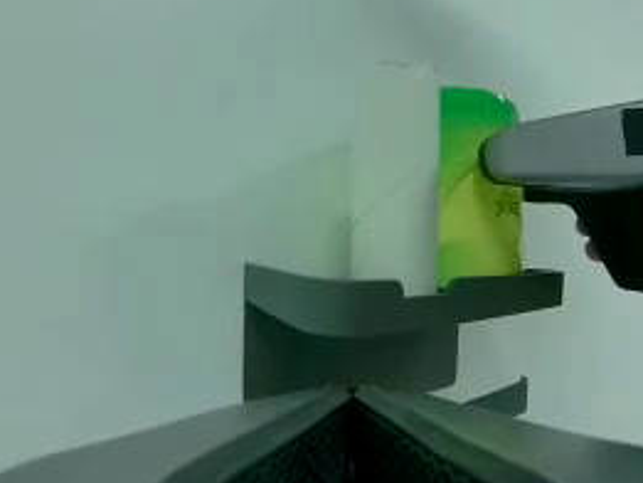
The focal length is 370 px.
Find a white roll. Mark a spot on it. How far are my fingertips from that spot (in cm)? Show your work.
Where the fingertips would meet: pixel (374, 364), depth: about 11.0 cm
White roll: pixel (400, 119), depth: about 15.5 cm
Forward = object depth - fingertip depth = 15.5 - 11.0 = 4.5 cm
Right of the fingertips: about 1.4 cm
Down from the fingertips: about -8.5 cm
Distance = sqrt(forward^2 + right^2 + down^2) = sqrt(4.5^2 + 1.4^2 + (-8.5)^2) = 9.7 cm
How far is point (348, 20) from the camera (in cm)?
25.0
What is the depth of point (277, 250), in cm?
21.1
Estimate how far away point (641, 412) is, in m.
0.481
